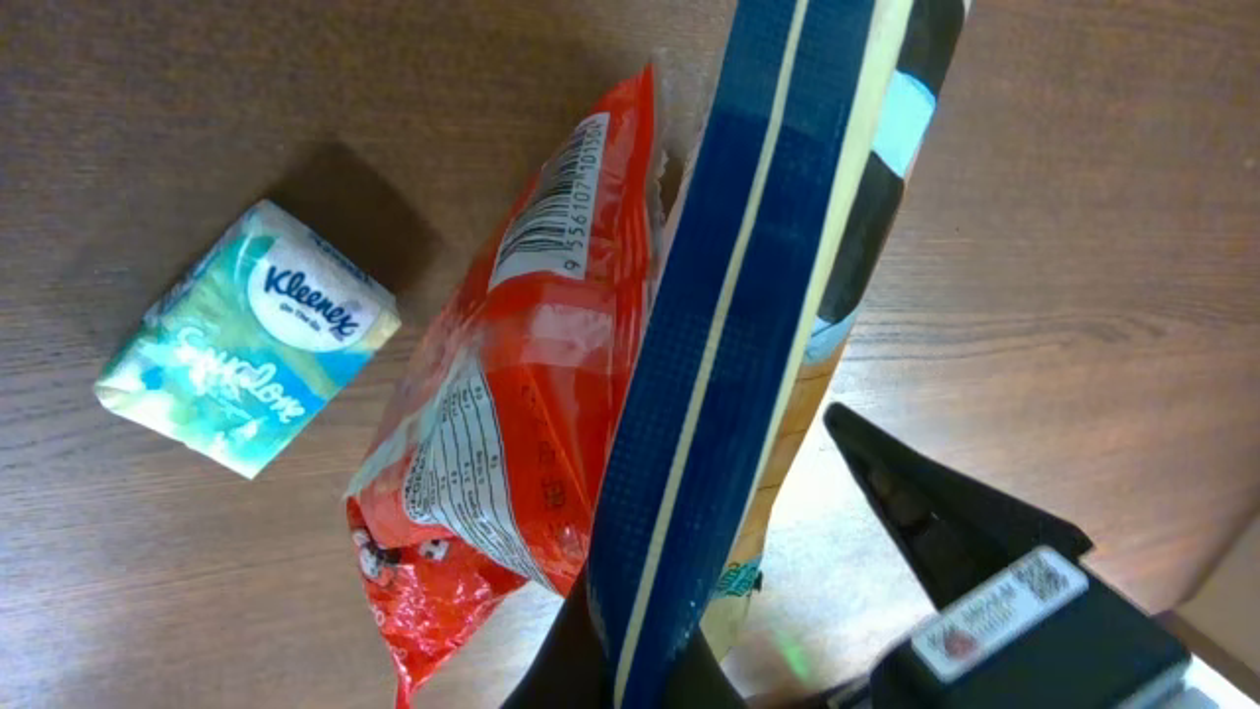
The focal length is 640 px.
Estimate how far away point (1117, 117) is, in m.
0.317
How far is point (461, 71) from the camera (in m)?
0.201
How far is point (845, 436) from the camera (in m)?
0.212
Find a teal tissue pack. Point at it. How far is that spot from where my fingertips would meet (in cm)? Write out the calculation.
Where the fingertips would meet: at (625, 582), depth ≈ 9.5 cm
Teal tissue pack: at (260, 335), depth ≈ 19.1 cm
Forward = object depth - fingertip depth = 19.1 - 9.5 = 9.6 cm
Right of the fingertips ≈ -11.1 cm
Down from the fingertips ≈ -4.0 cm
Total distance = sqrt(forward^2 + right^2 + down^2) = sqrt(9.6^2 + (-11.1)^2 + (-4.0)^2) = 15.2 cm
